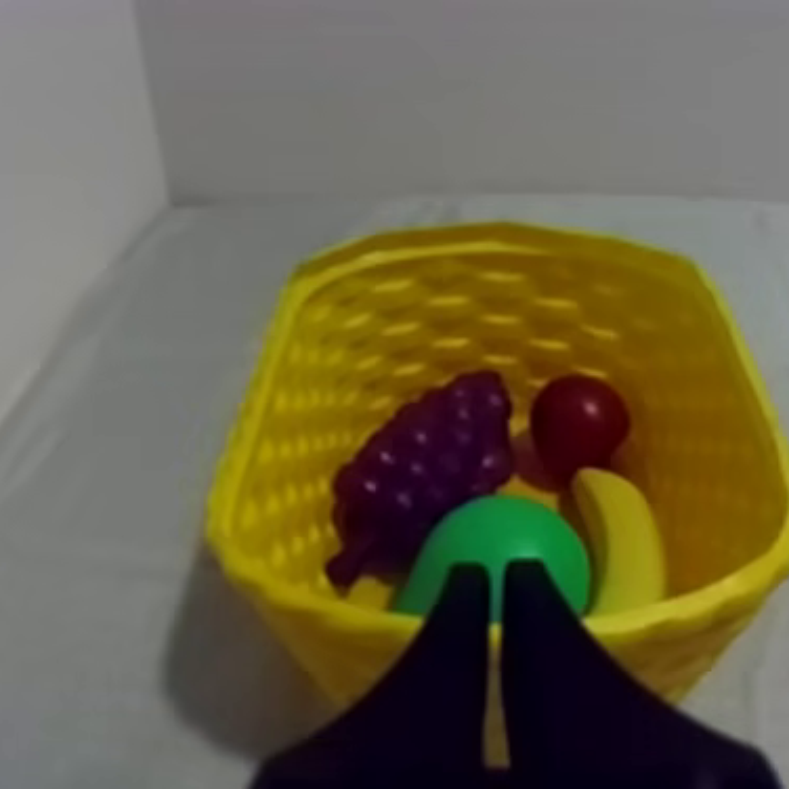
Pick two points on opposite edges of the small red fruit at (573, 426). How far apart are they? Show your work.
True size ≈ 4.9 cm
Edge pixels: (534, 449), (622, 400)
Apparent size = √((622 − 534)² + (449 − 400)²) = 101 px
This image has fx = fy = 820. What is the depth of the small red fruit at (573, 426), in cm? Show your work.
Depth = focal length × true size ÷ apparent size = 820 × 4.9 ÷ 101 = 39.8 cm
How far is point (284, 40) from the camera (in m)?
0.64
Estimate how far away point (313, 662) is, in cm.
23.6
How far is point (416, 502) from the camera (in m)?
0.34
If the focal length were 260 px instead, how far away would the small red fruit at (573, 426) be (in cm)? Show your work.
Depth = focal length × true size ÷ apparent size = 260 × 4.9 ÷ 101 = 12.6 cm
